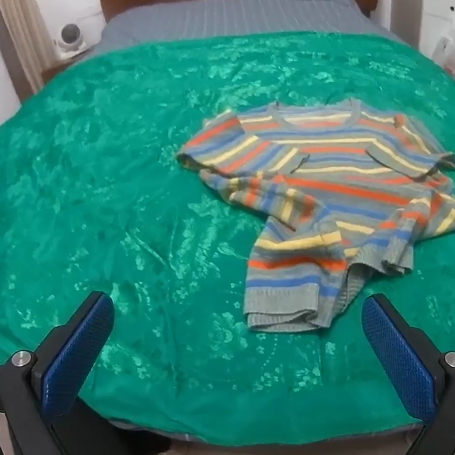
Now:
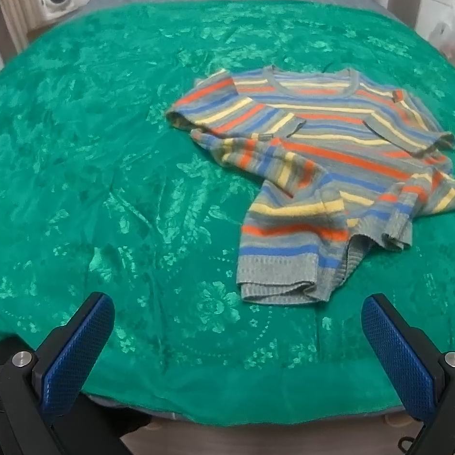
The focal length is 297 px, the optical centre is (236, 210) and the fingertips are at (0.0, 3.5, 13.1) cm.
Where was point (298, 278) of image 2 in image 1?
[301, 307]
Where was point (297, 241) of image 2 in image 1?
[299, 272]
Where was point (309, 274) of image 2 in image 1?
[310, 302]
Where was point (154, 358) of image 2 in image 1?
[168, 383]
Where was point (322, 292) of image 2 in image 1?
[323, 319]
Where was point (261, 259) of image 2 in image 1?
[266, 290]
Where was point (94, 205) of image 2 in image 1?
[111, 244]
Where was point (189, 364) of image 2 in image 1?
[201, 389]
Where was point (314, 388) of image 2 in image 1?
[320, 410]
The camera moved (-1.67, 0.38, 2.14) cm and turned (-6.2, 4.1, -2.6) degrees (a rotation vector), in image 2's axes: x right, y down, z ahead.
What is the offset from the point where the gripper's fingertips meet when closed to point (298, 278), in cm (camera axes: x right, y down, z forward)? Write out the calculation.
Match in image 1: (301, 307)
Lens distortion: small
Corrected for the turn = (301, 307) rotated by (6.2, -4.1, 2.6) degrees = (274, 274)
Shift in x = 274 - 298 = -24 px
Pixels from centre = 274 - 236 = 38 px
Depth = (focal length · move right - pixels from centre · move ahead) / shift = (297 · (-1.67) - 38 · 2.14) / (-24) = (-495.99 - 81.32) / (-24) = -577.31 / (-24) = 24.1 cm
Right of the camera ≈ 5.2 cm
Down from the camera ≈ 5.7 cm
Offset = (right, down, depth) - fingertips = (5.2, 5.7, 24.1) - (0.0, 3.5, 13.1) = (5.2, 2.2, 11.0) cm
Is that point where the fingertips would close? no
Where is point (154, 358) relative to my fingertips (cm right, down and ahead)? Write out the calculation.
Match in image 1: (168, 383)
Lens distortion: too large to triangulate
Depth by eye ≈ 23.7 cm
Right of the camera ≈ -7.4 cm
Down from the camera ≈ 13.4 cm
Offset = (right, down, depth) - fingertips = (-7.4, 13.4, 23.7) - (0.0, 3.5, 13.1) = (-7.4, 9.9, 10.6) cm
Is that point where the fingertips would close? no
